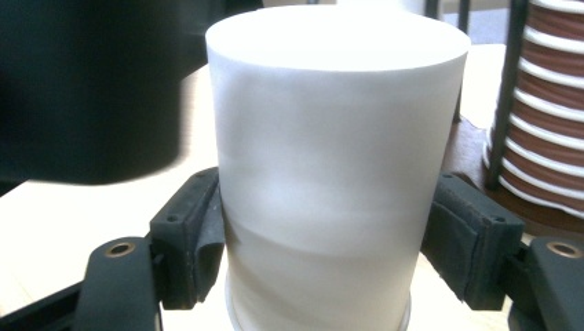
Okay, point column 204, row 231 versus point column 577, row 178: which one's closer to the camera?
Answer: point column 204, row 231
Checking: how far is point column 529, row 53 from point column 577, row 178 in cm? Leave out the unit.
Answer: 6.2
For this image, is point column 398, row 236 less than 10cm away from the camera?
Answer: yes
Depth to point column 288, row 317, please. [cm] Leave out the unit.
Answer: 7.6
